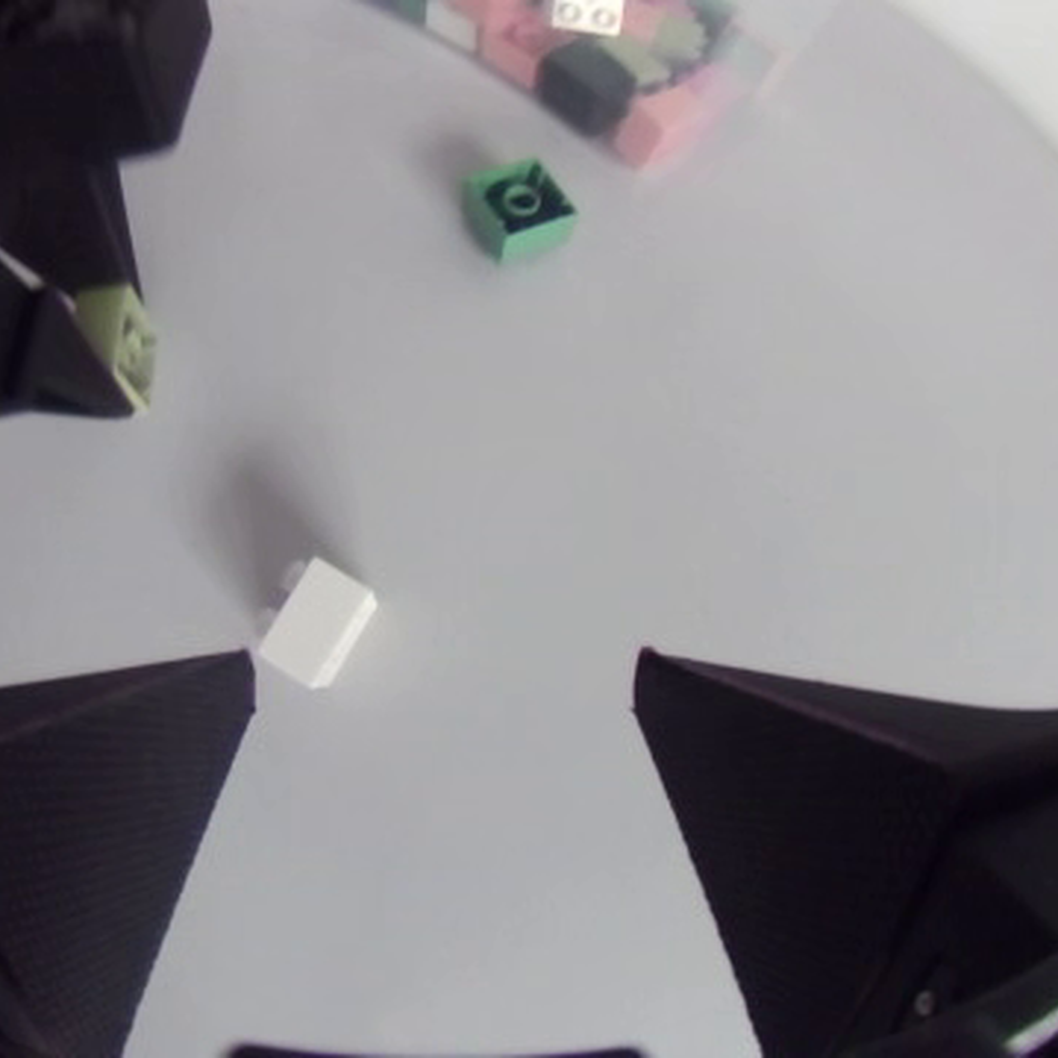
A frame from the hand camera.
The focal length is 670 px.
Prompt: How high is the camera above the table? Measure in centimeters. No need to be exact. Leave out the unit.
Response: 21

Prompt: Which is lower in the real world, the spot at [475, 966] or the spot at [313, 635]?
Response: spot at [475, 966]

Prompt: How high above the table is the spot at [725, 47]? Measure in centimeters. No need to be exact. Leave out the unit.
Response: 3

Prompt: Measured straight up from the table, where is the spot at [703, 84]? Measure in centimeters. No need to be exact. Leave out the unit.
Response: 4

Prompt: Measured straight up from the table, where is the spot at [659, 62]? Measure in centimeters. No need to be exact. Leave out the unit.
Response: 3

